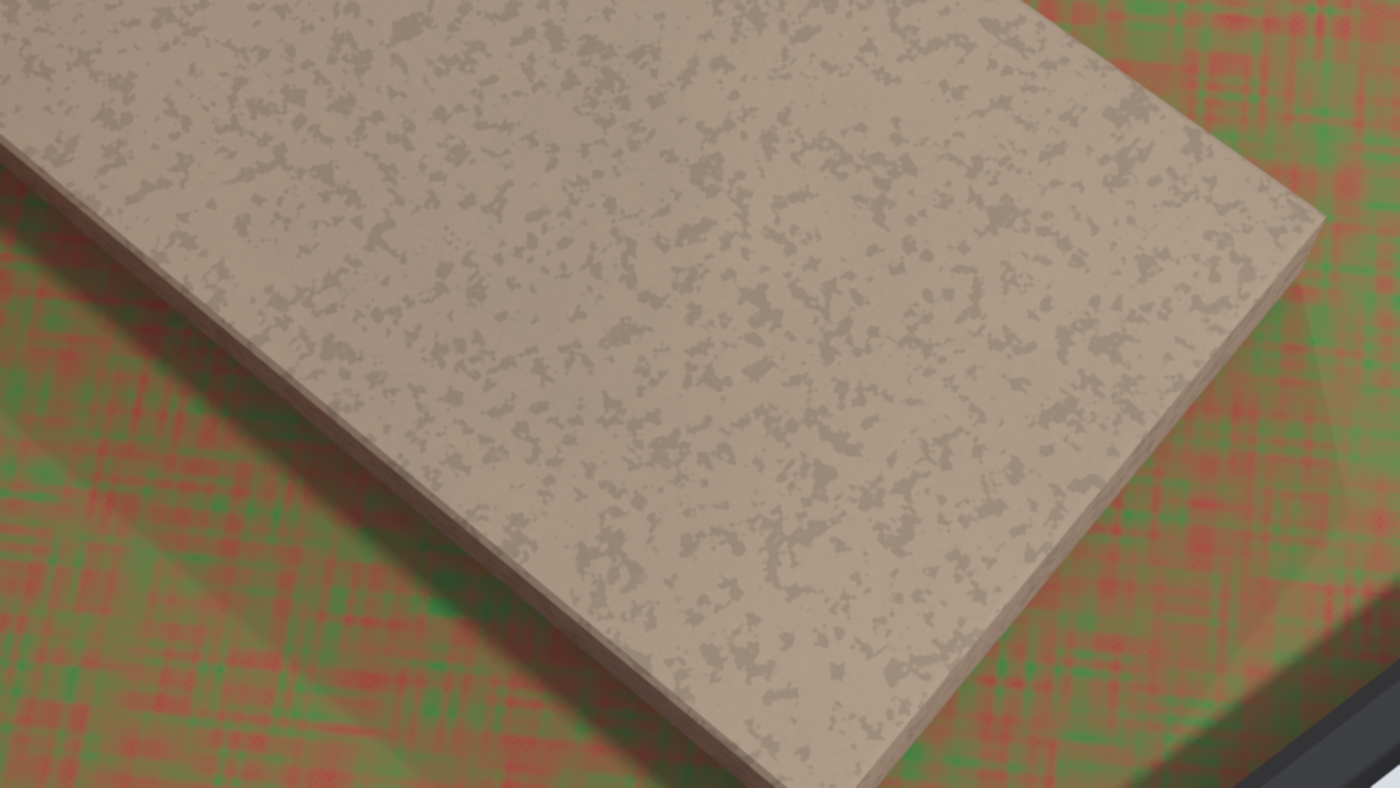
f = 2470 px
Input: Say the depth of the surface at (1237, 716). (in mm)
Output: Around 300 mm.
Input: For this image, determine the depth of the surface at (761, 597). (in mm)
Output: Looks like 287 mm.
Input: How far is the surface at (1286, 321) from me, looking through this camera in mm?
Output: I'd say 316 mm.
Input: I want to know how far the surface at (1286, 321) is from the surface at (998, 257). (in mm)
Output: It's about 43 mm.
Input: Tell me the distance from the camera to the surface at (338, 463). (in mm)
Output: The surface at (338, 463) sits about 317 mm away.
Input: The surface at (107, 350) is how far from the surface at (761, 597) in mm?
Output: Around 97 mm.
